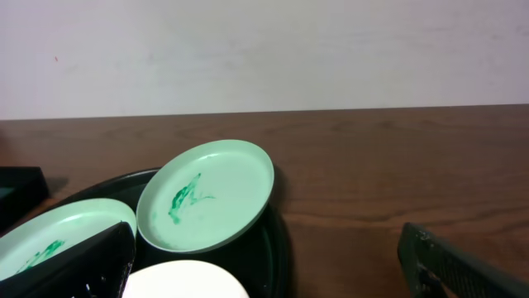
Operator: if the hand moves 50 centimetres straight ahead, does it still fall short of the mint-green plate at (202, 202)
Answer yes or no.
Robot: No.
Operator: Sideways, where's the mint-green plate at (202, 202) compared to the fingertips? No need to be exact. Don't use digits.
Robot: Left: eight centimetres.
